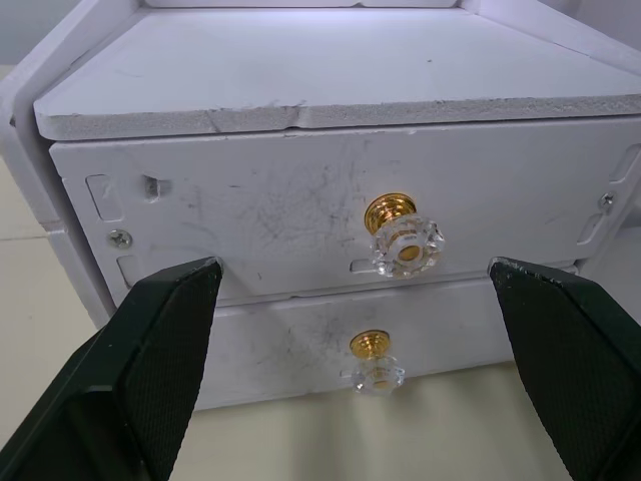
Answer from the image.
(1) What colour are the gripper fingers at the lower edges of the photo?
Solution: Very dark green, almost black
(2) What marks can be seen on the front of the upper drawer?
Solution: It has grey scuffs and scratches, mostly around the middle.
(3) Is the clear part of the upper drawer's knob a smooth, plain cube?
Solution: No, it's rounded and faceted.
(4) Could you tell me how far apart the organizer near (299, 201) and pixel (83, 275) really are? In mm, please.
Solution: Close to 58 millimetres.
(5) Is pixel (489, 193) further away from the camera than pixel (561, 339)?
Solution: yes
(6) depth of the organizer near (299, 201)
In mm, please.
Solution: Somewhere near 93 millimetres.
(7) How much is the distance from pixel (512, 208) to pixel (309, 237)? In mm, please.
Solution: approx 55 millimetres
